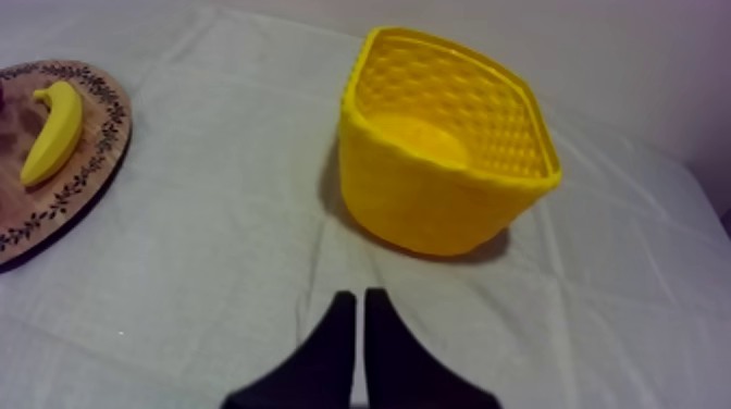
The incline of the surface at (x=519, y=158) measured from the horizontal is 80 degrees.
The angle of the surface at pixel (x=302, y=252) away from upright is 90 degrees.
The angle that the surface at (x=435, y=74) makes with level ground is 83 degrees.
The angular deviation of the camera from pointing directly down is 45 degrees.
